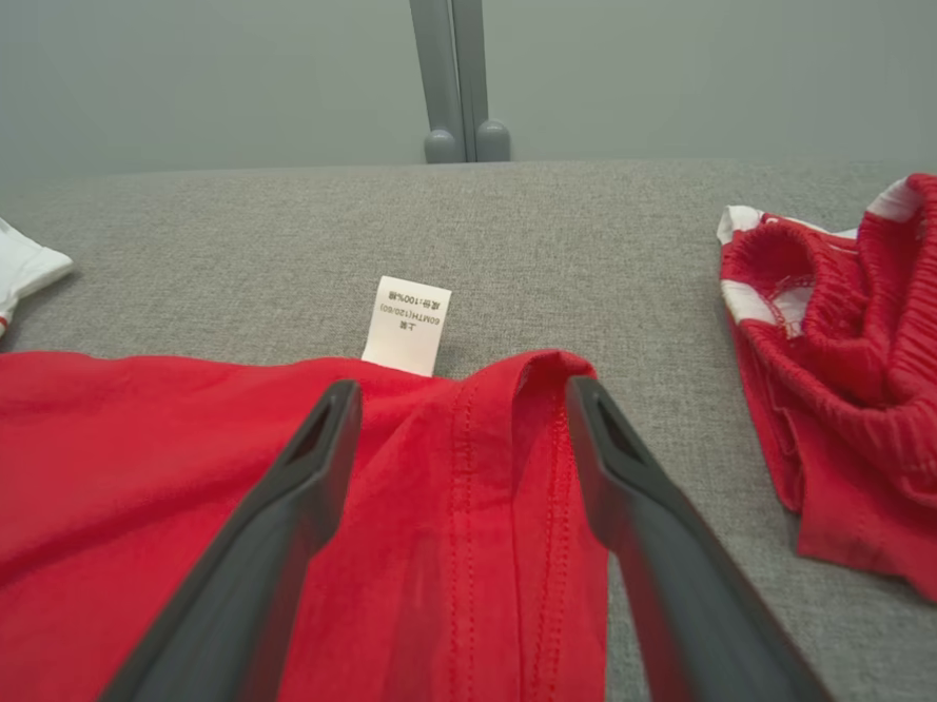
[request] For this image, determine the depth of the white label seen at x=406, y=326. [centimetres]
[reply] Roughly 17.5 centimeters.
[request] Hey, how wide's the white label seen at x=406, y=326? [centimetres]
[reply] Roughly 2.4 centimeters.
[request] please estimate depth for the red jersey seen at x=88, y=470
[centimetres]
[reply] Roughly 16.6 centimeters.
